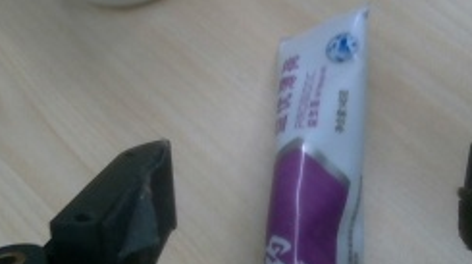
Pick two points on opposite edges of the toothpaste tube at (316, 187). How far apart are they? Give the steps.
True size ≈ 3.0 cm
Edge pixels: (272, 187), (359, 188)
Size in pixels = √((359 - 272)² + (188 - 187)²) = 87 px
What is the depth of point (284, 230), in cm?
13.0
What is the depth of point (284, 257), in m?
0.13
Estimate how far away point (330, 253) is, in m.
0.13
